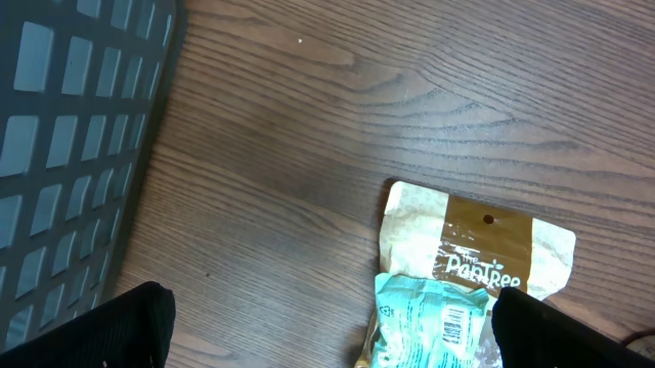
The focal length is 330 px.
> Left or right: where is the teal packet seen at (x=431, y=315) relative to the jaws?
With the gripper as reference, the teal packet seen at (x=431, y=315) sits to the right.
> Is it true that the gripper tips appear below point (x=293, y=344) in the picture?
No.
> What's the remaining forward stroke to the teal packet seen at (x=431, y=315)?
The teal packet seen at (x=431, y=315) lies ahead of the gripper tips, along the gripper axis, by 10.1 cm.
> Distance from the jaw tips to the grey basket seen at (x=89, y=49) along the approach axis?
Ignoring sideways offset, the grey basket seen at (x=89, y=49) is ahead of the fingertips along the tool axis by 9.1 cm.
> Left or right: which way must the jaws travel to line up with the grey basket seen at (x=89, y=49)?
Relative to the end effector, the grey basket seen at (x=89, y=49) falls on the left.
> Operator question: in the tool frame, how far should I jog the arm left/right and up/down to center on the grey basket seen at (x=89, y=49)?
To line the gripper up with the grey basket seen at (x=89, y=49) in its own frame, it should move 10.9 cm to the left and 6.2 cm up.
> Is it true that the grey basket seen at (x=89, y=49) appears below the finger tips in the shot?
No.
